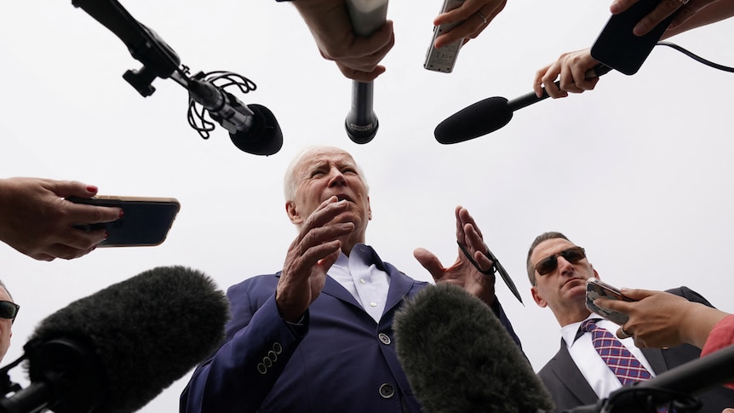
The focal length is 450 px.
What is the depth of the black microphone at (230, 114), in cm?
53.5
